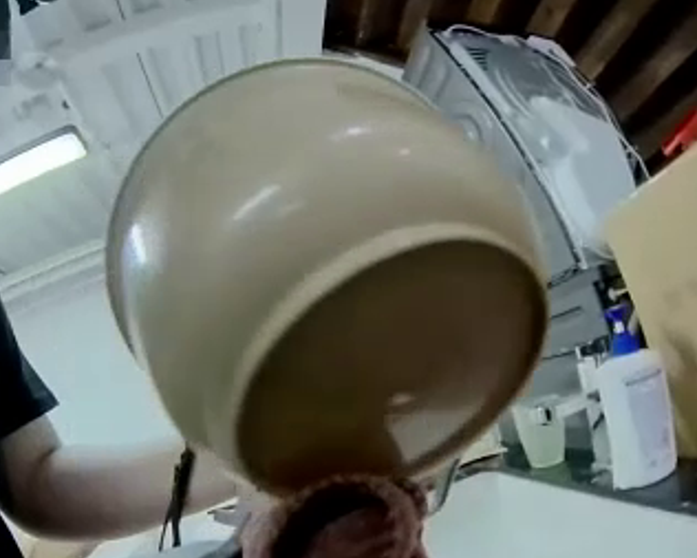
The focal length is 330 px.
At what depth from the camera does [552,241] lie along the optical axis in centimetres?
81.4

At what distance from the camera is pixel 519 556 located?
25.6 cm

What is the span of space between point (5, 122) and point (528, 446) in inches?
101.79

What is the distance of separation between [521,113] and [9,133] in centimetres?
238.9

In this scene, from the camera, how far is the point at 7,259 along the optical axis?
2022 mm

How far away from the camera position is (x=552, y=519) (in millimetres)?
314

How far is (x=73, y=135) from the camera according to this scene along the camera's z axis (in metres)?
1.360

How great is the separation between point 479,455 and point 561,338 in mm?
400

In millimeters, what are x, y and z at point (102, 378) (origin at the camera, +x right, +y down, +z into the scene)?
(-2013, 728, 2180)

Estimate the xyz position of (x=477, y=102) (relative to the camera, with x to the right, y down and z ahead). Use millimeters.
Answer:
(362, -490, 938)

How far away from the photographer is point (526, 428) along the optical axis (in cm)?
50.4

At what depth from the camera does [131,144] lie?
190.5 centimetres

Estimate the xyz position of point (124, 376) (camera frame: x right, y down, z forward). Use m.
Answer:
(-1.814, 0.718, 2.240)

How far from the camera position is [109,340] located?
2.296 m

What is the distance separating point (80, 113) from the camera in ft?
5.047
